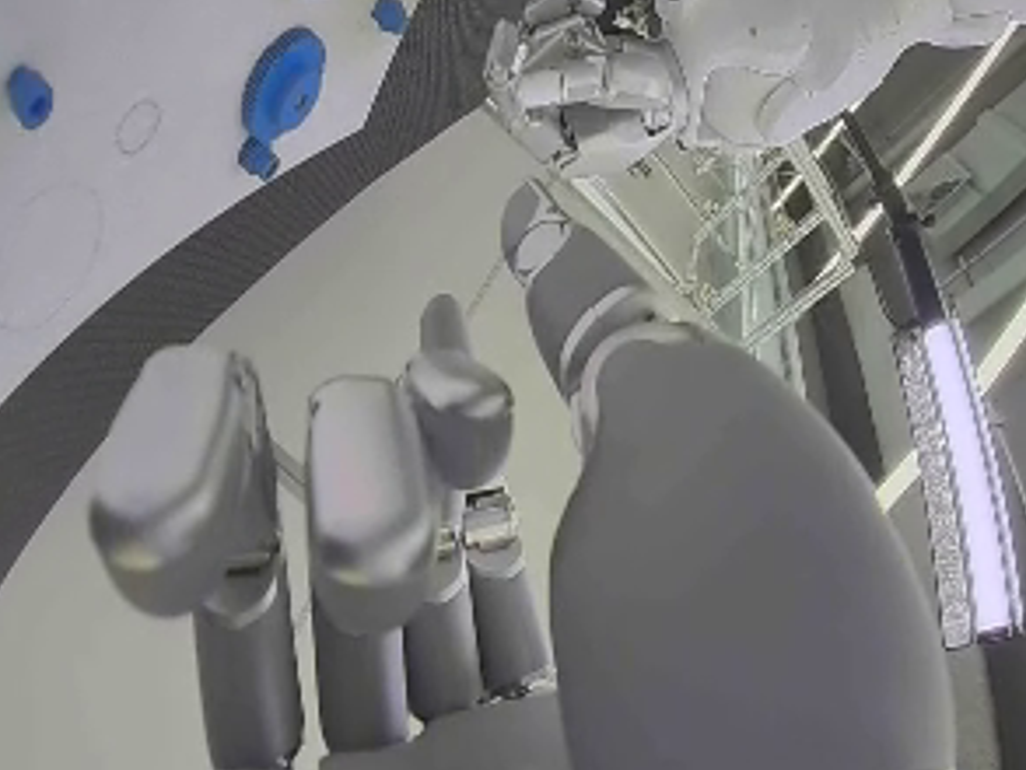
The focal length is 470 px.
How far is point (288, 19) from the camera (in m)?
0.202
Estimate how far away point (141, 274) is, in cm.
21.4
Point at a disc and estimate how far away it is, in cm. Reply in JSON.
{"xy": [281, 85], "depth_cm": 21.9}
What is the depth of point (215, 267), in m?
0.303
